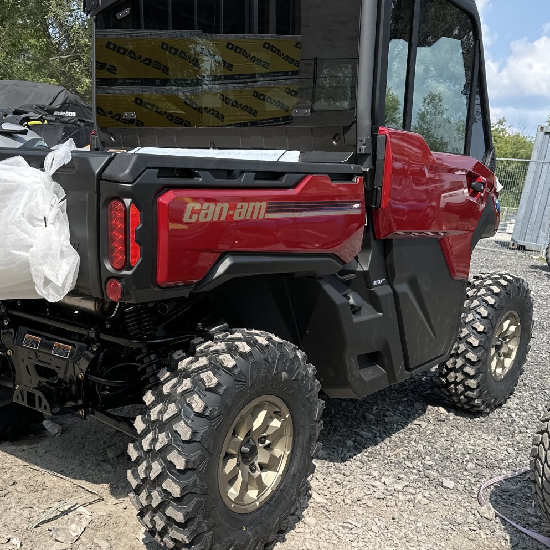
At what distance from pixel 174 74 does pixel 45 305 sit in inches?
56.3

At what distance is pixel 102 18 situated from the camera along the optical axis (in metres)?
4.01

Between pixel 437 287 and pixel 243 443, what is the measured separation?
172cm

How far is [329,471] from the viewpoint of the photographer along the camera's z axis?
3858 millimetres

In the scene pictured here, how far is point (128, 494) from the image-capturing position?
3.45 m

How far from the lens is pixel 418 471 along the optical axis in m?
3.95

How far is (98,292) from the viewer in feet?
7.87

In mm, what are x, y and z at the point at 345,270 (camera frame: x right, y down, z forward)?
(340, -25, 3465)

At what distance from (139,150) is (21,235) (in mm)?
1485

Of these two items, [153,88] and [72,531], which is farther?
[153,88]

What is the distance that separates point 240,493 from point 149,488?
0.42 m

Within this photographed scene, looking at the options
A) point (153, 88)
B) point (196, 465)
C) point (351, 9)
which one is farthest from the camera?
point (153, 88)

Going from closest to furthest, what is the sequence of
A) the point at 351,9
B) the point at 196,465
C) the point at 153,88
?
the point at 196,465
the point at 351,9
the point at 153,88

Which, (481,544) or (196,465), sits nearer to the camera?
(196,465)

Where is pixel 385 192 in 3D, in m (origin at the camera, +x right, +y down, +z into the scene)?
(0.52, -0.39, 3.39)

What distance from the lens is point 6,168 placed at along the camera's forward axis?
2532 millimetres

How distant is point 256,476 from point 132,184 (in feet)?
4.54

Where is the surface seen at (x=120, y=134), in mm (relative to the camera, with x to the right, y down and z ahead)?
(-887, -804, 3995)

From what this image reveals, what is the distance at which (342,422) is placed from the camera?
178 inches

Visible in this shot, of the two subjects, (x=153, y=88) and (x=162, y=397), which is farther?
(x=153, y=88)

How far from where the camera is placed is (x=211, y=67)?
363 centimetres

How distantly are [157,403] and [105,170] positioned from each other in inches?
36.9

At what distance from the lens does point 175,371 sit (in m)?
2.79
